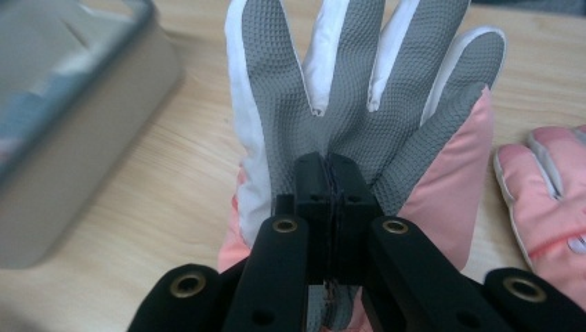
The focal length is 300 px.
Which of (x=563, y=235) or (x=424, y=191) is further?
(x=563, y=235)

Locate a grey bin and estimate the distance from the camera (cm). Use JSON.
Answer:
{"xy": [68, 139], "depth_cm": 23.3}

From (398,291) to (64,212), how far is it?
29.0 cm

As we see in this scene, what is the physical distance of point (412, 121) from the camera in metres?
0.13

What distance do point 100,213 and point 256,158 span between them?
226 millimetres

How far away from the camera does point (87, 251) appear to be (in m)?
0.25

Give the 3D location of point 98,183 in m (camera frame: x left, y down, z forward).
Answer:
(0.179, 0.016, 0.275)

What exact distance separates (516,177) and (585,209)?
0.131ft

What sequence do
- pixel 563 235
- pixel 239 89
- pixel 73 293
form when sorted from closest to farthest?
pixel 239 89, pixel 563 235, pixel 73 293

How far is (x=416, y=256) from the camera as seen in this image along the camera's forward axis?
0.06 meters

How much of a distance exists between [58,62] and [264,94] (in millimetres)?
403

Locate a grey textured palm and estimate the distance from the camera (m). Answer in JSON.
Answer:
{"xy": [360, 89], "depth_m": 0.118}

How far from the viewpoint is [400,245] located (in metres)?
0.07

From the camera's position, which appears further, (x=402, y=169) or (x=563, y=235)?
(x=563, y=235)

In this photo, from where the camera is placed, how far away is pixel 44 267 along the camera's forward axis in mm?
252

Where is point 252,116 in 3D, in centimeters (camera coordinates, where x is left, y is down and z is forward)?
(1.5, -1.8, 10.9)

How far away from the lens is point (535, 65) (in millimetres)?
281

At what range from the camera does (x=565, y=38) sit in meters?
0.29

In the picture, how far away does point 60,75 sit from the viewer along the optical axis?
0.34 metres
